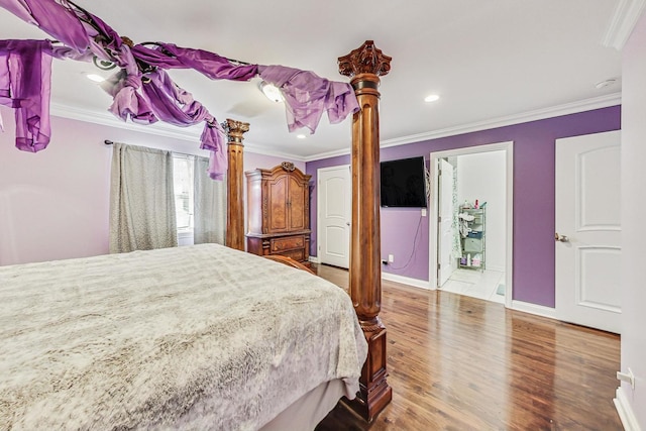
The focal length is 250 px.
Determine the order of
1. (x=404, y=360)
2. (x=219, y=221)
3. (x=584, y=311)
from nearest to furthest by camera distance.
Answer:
(x=404, y=360), (x=584, y=311), (x=219, y=221)

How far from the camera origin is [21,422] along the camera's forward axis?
0.54 meters

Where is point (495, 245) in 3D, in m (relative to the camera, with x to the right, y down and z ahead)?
(3.23, 0.57, 4.63)

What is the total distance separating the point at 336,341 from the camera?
1226 millimetres

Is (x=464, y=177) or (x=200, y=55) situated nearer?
(x=200, y=55)

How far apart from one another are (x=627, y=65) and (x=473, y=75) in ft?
2.67

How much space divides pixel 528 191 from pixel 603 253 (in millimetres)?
847

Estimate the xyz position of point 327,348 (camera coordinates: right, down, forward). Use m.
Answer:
(0.02, 0.64, 1.19)

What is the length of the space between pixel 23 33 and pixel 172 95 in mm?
862

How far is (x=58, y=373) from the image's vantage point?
0.64 metres

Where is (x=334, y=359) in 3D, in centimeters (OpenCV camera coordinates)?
(6, 71, 121)

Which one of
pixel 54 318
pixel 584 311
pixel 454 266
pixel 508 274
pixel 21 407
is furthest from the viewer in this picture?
pixel 454 266

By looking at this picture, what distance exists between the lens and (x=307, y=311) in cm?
112

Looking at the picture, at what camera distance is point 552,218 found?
104 inches

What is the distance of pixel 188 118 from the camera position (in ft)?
6.31

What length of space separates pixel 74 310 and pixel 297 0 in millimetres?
1733

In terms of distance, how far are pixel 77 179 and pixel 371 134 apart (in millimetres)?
3187

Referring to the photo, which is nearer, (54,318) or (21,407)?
(21,407)

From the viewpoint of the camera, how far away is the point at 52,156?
8.28ft

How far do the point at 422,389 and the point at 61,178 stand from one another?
12.6 ft

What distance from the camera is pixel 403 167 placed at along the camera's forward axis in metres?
3.72

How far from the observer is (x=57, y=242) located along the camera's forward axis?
8.46 feet

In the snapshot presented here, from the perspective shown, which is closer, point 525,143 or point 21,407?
point 21,407
